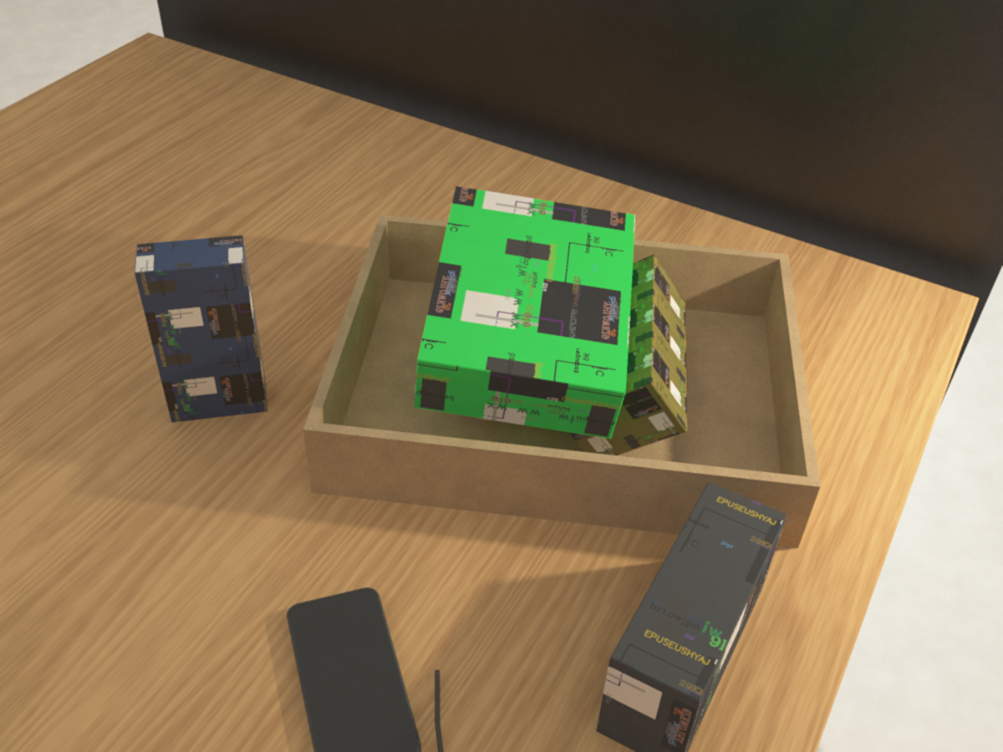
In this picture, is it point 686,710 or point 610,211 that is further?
point 610,211

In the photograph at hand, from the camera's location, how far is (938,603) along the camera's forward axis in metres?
1.926

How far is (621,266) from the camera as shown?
2.982 ft

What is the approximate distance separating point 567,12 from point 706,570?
2.358 feet

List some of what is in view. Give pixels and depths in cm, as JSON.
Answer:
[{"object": "box", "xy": [529, 314], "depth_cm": 86.3}]

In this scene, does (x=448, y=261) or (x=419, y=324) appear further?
(x=419, y=324)

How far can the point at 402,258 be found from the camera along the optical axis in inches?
42.24

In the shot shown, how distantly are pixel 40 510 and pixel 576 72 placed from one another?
2.461ft

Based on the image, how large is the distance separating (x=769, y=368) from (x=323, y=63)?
0.756m

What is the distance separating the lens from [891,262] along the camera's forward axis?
117.8 centimetres

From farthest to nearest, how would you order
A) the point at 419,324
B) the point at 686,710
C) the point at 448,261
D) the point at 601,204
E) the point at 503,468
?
the point at 601,204
the point at 419,324
the point at 448,261
the point at 503,468
the point at 686,710

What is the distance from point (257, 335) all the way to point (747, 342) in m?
0.468

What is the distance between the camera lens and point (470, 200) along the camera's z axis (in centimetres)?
94.1

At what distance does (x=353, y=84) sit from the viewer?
141.1 centimetres

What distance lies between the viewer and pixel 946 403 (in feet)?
7.600

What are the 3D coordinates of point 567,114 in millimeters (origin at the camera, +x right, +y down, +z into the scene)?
(79, -313, 1273)

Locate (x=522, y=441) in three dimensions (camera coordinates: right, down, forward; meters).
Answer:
(0.019, 0.057, 0.930)

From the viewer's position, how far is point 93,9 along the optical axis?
3599 mm
